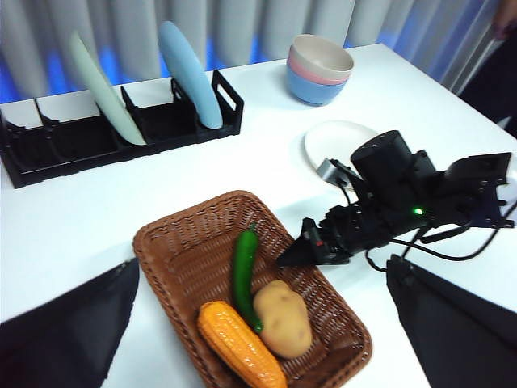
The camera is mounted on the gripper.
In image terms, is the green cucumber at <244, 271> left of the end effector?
yes
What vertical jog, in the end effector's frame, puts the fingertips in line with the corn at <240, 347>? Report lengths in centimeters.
23.6cm down
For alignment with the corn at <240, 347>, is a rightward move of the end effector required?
no
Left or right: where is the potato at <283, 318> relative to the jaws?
right
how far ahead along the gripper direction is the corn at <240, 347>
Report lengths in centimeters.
about 21.4cm
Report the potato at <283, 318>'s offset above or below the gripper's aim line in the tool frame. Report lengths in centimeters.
22.1cm down
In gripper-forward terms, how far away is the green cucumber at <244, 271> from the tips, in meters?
about 0.326m
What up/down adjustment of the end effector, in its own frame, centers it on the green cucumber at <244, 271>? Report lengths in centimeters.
20.7cm down
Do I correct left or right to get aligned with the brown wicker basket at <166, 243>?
left
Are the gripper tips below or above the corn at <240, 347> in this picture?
above
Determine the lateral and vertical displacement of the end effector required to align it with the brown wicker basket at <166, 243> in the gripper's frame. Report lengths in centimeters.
14.0cm to the left, 17.7cm down
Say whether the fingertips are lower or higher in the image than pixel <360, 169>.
lower
